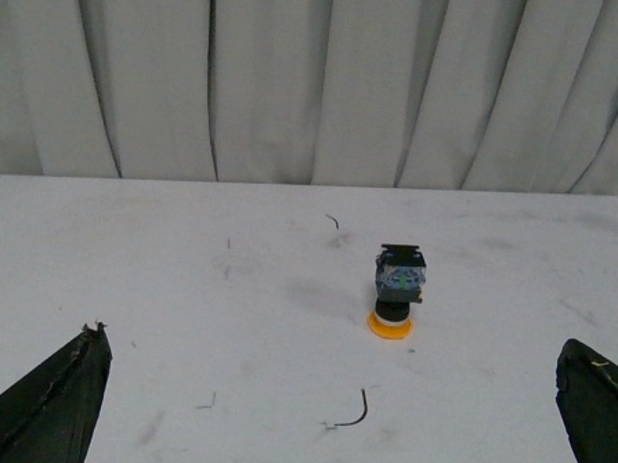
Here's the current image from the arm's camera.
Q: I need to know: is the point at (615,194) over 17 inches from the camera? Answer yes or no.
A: yes
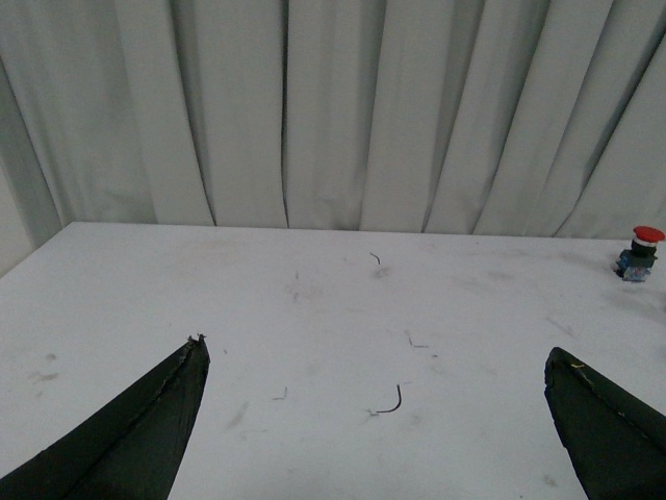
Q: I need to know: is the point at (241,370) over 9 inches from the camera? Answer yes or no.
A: yes
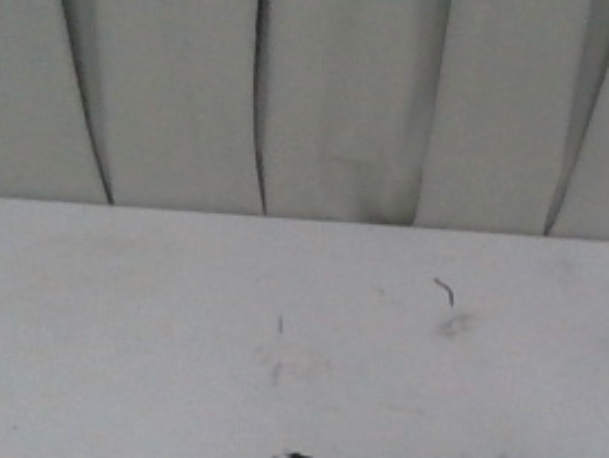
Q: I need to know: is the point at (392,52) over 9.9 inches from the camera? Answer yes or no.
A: yes
